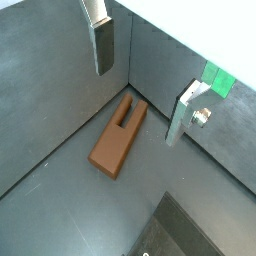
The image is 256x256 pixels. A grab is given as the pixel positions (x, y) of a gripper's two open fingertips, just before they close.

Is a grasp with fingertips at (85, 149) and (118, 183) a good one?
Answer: No

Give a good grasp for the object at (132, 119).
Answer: [[105, 124], [138, 144]]

